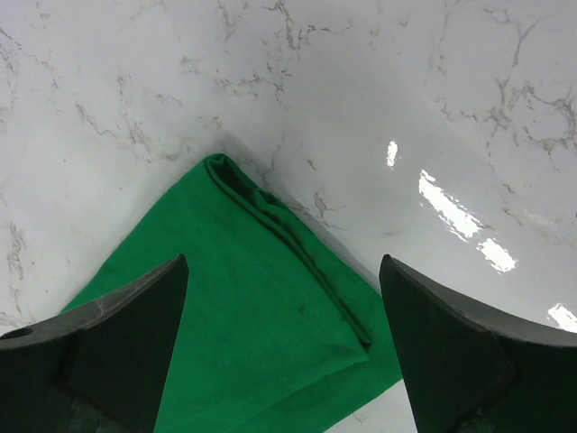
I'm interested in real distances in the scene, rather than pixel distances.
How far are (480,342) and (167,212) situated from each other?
171mm

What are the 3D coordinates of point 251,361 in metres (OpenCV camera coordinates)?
(-0.022, 0.089, 0.217)

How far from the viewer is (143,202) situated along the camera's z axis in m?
0.21

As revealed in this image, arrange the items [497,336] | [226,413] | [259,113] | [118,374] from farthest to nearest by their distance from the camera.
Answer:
[226,413]
[259,113]
[118,374]
[497,336]

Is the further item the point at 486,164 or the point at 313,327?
the point at 313,327

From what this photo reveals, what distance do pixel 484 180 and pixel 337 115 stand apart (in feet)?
0.26

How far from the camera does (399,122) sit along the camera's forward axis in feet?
0.56

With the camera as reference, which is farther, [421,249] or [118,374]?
[421,249]

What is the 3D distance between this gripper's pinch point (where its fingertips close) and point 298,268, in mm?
42

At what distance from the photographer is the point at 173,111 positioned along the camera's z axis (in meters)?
0.19

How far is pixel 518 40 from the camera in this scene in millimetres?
153

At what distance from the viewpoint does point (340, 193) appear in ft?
0.60

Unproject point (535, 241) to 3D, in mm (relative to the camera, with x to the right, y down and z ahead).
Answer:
(123, 12, 173)

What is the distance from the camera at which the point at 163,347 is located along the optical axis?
12.0cm

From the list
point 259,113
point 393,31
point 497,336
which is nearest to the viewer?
point 497,336

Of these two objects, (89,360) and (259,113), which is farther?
(259,113)

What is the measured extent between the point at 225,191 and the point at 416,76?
10.8 centimetres

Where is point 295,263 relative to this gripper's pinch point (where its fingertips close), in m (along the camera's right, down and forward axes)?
(0.006, 0.004, 0.040)

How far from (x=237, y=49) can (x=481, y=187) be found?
0.455 ft

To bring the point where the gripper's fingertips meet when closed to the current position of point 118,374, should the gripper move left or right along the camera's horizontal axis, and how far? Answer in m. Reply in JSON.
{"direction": "left", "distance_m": 0.041}

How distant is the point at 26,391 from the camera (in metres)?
0.06

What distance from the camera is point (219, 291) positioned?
21.0 cm

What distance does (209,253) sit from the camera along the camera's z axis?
204 mm

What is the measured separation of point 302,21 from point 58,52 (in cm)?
13.7

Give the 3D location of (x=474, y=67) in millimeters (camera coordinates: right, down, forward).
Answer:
(85, -68, 159)

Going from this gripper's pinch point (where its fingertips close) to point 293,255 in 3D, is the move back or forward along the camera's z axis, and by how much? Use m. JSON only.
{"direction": "forward", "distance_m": 0.038}

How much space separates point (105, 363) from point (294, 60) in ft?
0.49
